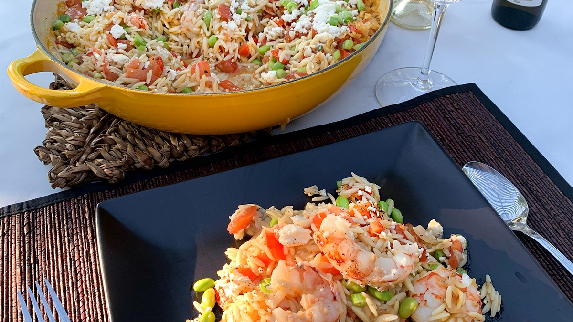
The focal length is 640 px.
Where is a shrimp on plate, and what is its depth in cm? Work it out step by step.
Position in the image: (281, 296)
Opposite edges: (217, 296), (340, 296)
Span in pixels = 340 - 217 = 123 px
Physical span ≈ 7.2 cm
Distance = focal length · physical span / span in pixels = 640 · 7.2 / 123 = 37.5 cm
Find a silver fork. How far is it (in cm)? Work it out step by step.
Position in the image: (43, 304)
Opposite edges: (17, 296), (67, 313)
Span in pixels = √((67 - 17)² + (313 - 296)²) = 53 px
Physical span ≈ 3.1 cm
Distance = focal length · physical span / span in pixels = 640 · 3.1 / 53 = 37.4 cm
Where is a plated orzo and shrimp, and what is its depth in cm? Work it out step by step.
Position in the image: (344, 264)
Opposite edges: (197, 283), (489, 276)
Span in pixels = √((489 - 197)² + (283 - 276)²) = 292 px
Physical span ≈ 17.8 cm
Distance = focal length · physical span / span in pixels = 640 · 17.8 / 292 = 39.0 cm
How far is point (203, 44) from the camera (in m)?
0.564
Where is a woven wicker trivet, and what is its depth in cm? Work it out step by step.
Position in the image: (112, 144)
Opposite edges: (34, 149), (266, 133)
Span in pixels = √((266 - 34)² + (149 - 133)²) = 233 px
Physical span ≈ 18.4 cm
Distance = focal length · physical span / span in pixels = 640 · 18.4 / 233 = 50.5 cm
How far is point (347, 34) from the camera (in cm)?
54.7
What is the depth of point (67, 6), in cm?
56.7
